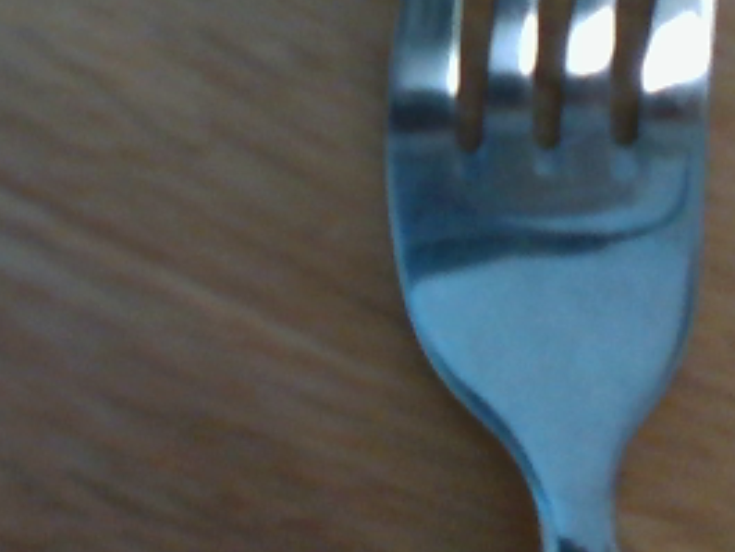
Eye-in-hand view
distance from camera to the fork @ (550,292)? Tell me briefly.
Estimated at 141 mm.

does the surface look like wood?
yes, it does

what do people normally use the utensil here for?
picking up and eating food

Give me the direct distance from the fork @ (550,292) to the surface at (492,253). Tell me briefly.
Estimated: 6 mm.

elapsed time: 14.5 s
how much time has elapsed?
14.5 s

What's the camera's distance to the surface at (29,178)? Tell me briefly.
The surface at (29,178) sits about 140 mm away.

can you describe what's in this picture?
a shiny metal fork is lying on a brown wooden surface with visible grain. the tips of its tines and most of its handle are out of frame. the image is a bit blurry, and there are bright reflections on the metal.

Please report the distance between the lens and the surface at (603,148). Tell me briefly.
The camera is 144 mm from the surface at (603,148).

